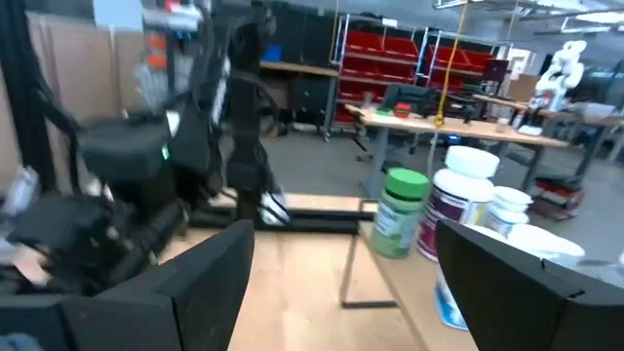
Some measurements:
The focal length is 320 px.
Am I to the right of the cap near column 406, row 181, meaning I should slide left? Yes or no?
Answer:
No.
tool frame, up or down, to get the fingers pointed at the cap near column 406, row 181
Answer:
Down.
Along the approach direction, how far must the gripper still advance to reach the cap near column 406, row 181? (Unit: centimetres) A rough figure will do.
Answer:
22 cm.
